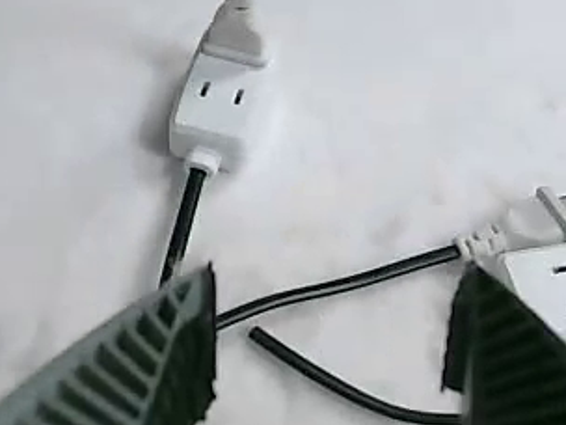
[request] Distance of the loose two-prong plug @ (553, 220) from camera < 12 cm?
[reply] no
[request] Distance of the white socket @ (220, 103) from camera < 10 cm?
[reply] no
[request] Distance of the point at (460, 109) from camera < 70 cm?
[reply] yes
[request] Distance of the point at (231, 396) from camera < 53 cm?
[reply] yes
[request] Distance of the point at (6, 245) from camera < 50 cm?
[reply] yes
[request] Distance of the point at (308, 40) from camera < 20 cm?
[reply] no
